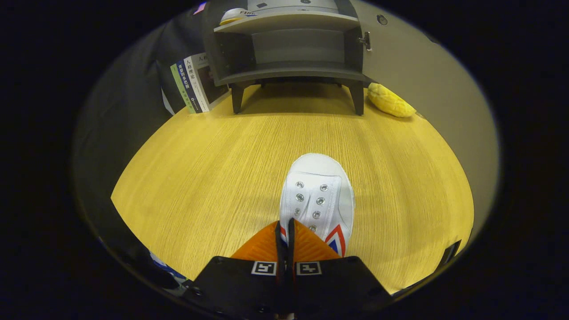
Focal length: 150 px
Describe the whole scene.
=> A gripper with orange and black fingers reaches over a light wood-grain surface toward a white shoe. Behind the shoe stands a dark grey cabinet on legs, with upright books to its left and a yellow object to its right. The view is a rounded fisheye image with black borders.
Give me the range from the camera to the wooden table seen at (x=199, y=169). A rough figure will do.
=> Approximately 226 mm.
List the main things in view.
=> White shoe, grey cabinet, books, yellow object, wooden surface, gripper
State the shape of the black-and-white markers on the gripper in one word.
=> Square
